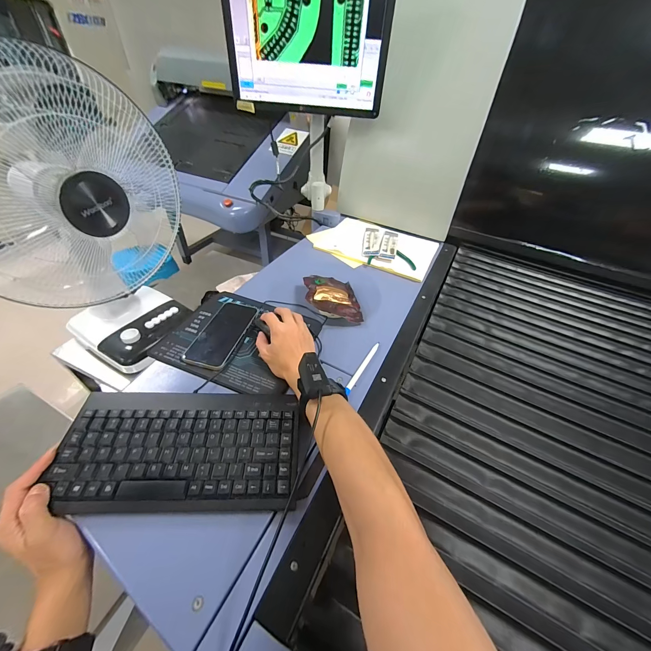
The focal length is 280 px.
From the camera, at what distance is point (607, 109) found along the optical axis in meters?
1.00

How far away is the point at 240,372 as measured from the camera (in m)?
0.47

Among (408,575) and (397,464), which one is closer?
(408,575)

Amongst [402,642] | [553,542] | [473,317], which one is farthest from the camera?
[473,317]

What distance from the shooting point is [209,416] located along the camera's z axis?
38.3 cm

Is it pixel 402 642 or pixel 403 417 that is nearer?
pixel 402 642

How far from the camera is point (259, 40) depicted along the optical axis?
2.066 ft

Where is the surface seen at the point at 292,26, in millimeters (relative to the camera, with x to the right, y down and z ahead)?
(-72, -652, 613)

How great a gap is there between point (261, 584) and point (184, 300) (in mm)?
980

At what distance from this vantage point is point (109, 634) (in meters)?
0.55

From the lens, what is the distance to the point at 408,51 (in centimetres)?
69.9

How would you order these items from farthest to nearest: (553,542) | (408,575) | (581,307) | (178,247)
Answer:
(178,247) > (581,307) > (553,542) > (408,575)

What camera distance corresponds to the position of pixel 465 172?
752 mm

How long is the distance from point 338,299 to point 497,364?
333 millimetres

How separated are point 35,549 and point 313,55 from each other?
950mm

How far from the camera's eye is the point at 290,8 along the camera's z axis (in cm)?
59.4

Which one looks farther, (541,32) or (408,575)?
(541,32)

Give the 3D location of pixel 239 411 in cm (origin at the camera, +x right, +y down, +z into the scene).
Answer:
(-12.1, 12.0, 39.3)

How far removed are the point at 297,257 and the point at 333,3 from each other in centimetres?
52.0

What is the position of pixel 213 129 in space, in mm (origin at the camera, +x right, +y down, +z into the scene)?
(-613, -1075, 1540)

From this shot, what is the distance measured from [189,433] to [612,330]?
34.59 inches

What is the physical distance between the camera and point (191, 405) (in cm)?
39.2

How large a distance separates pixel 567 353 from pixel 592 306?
0.24 meters
